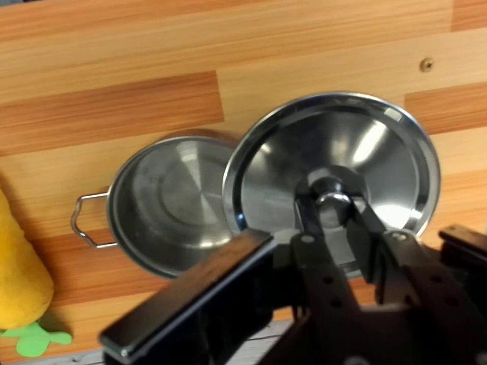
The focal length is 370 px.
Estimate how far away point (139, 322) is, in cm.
8.6
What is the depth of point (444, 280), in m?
0.095
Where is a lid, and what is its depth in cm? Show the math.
Location: (337, 131)
Opposite edges: (228, 162), (438, 163)
Apparent size = sqrt((438 - 228)**2 + (163 - 162)**2) = 210 px
Actual size ~ 9.9 cm
Depth = focal length * actual size / apparent size = 370 * 9.9 / 210 = 17.4 cm
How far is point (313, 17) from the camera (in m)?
0.197
